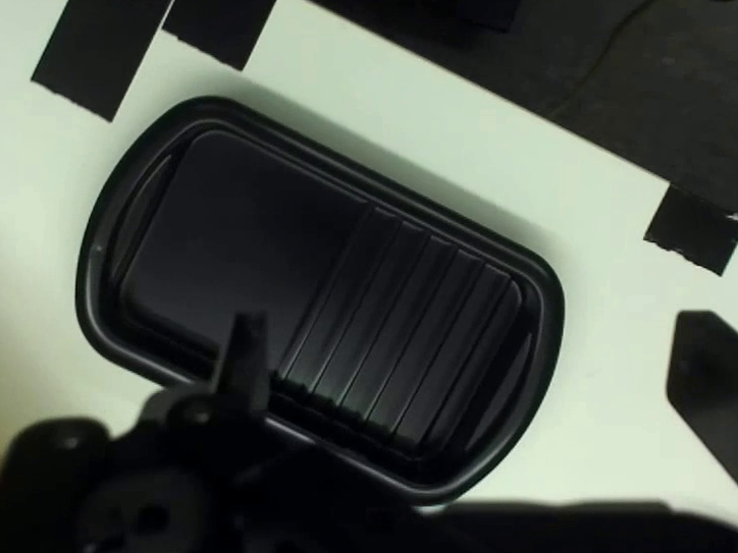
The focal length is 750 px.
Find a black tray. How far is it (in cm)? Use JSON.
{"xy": [235, 208], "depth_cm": 41.2}
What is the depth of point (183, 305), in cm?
41.9
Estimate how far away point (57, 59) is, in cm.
40.6
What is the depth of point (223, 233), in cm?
41.4
